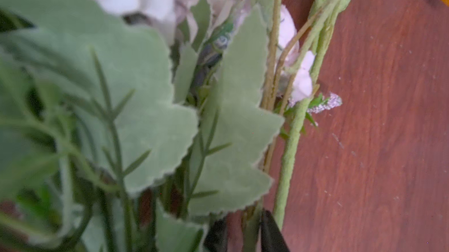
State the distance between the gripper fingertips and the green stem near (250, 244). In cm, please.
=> 1.1 cm
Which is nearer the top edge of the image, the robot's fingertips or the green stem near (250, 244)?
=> the robot's fingertips
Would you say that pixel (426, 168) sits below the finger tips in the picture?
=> no
